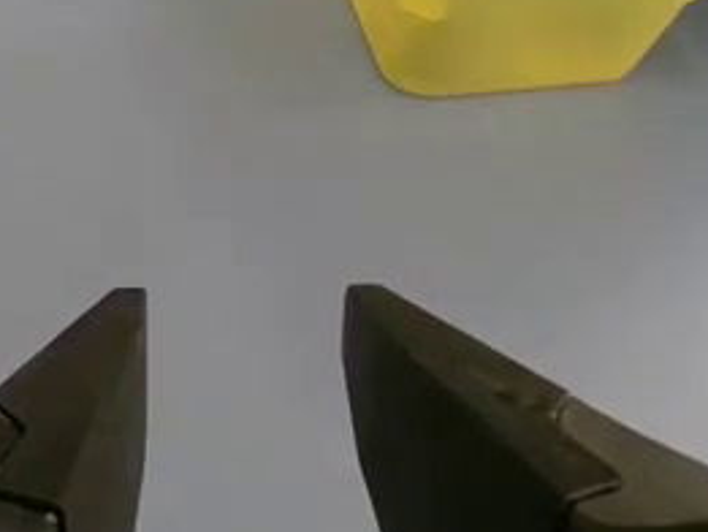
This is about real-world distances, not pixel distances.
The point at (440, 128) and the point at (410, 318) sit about 26.3cm from each other.
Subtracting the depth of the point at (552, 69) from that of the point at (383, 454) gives -26.8cm.
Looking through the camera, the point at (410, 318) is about 9.9cm away.
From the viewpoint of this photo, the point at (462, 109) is 36.1cm away.
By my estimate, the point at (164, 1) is 37.2cm from the camera.
